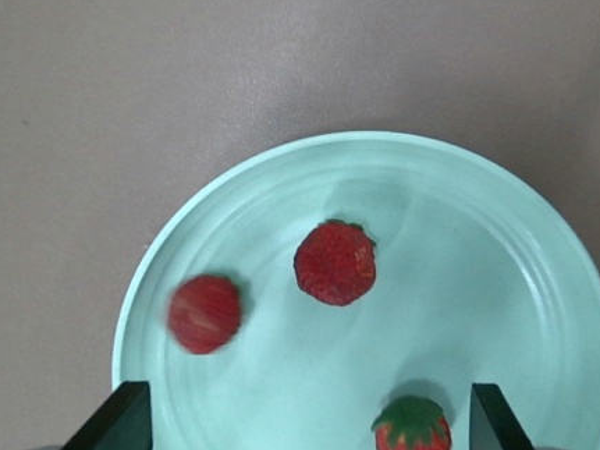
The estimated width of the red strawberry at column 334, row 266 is 3.0 centimeters.
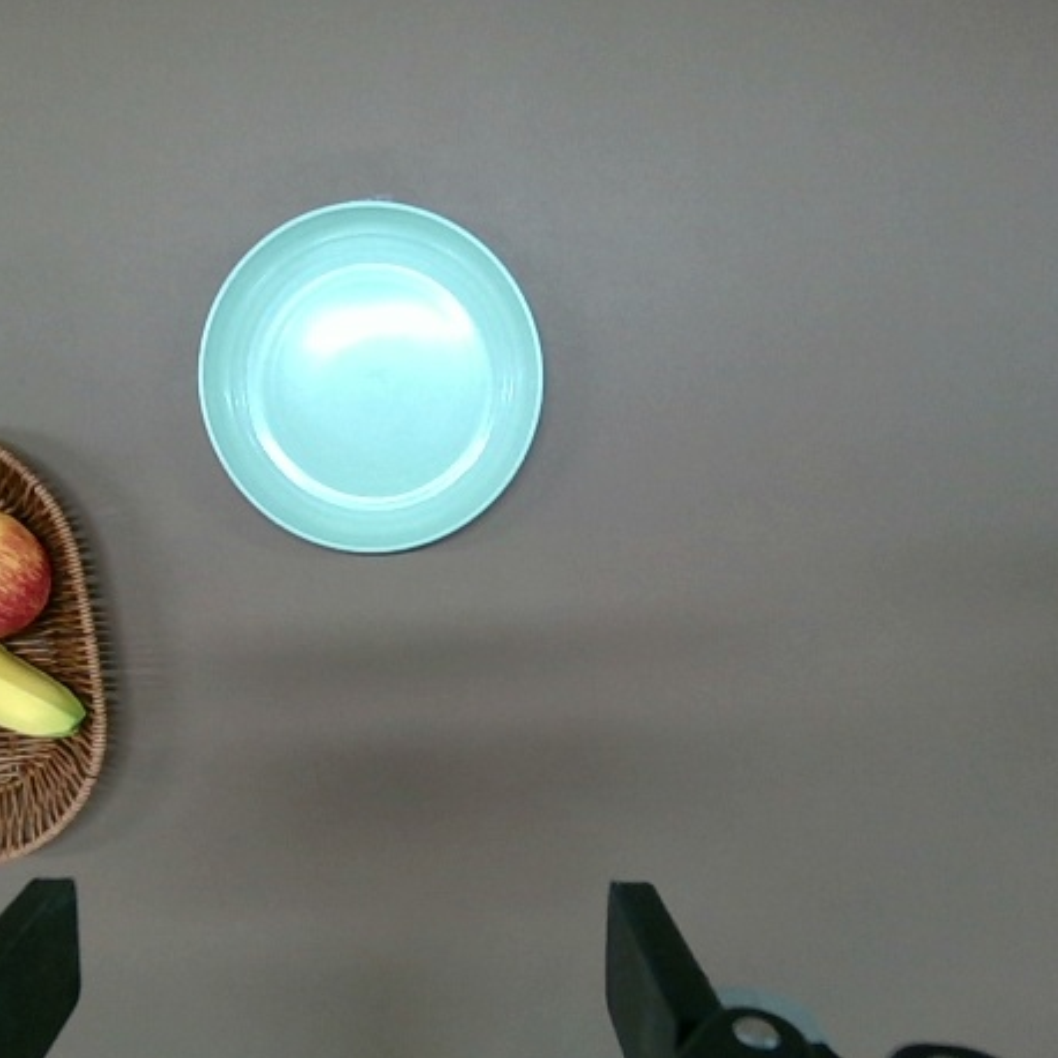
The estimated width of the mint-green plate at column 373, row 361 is 19.7 centimeters.
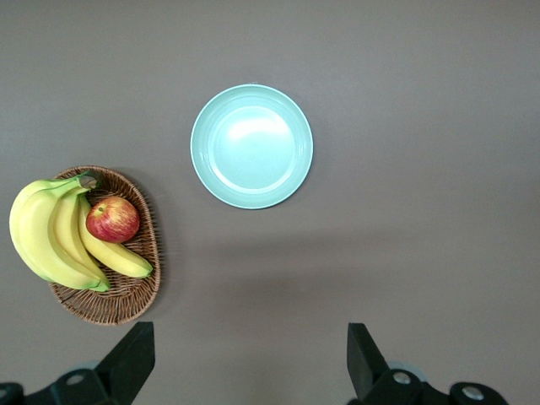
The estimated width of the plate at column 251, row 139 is 19.7 centimeters.
